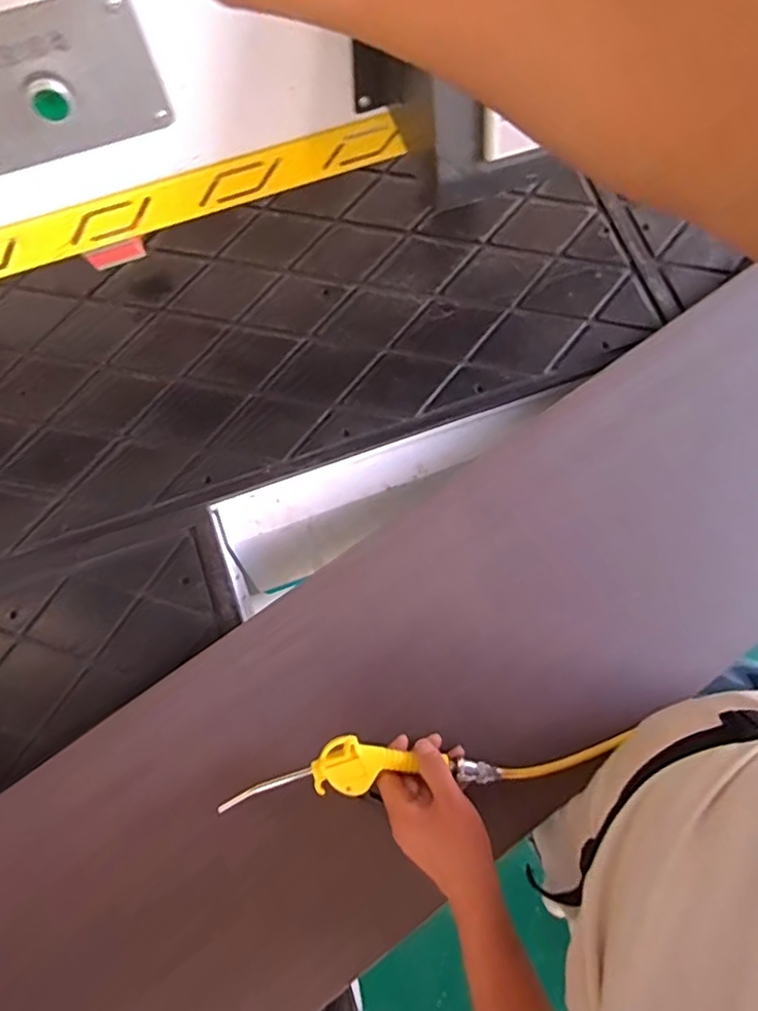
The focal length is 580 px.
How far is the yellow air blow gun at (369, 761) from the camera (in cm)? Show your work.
Edges: (217, 808), (501, 775)
Actual span ~ 28.1 cm
Span in the image = sqrt((501 - 217)**2 + (808 - 775)**2) = 286 px
Distance = focal length * actual span / span in the image = 580 * 28.1 / 286 = 57.0 cm
